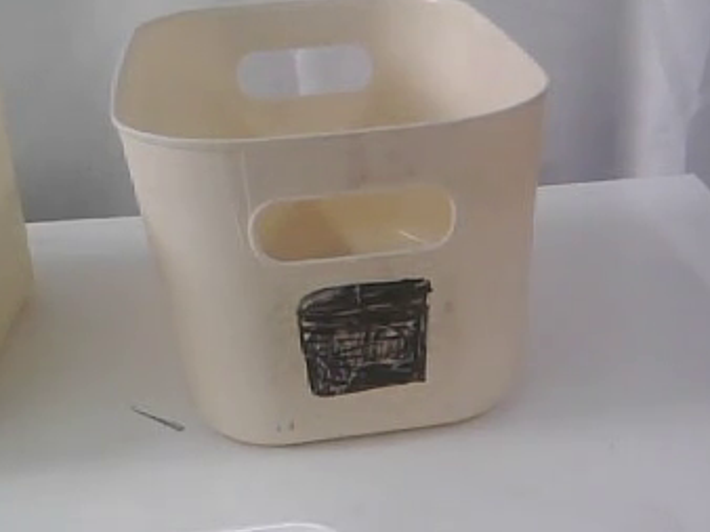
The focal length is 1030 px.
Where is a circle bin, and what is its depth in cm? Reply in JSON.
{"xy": [341, 234], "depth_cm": 61.2}
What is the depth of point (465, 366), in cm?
44.4
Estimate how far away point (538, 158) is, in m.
0.41
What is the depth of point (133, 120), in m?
0.45
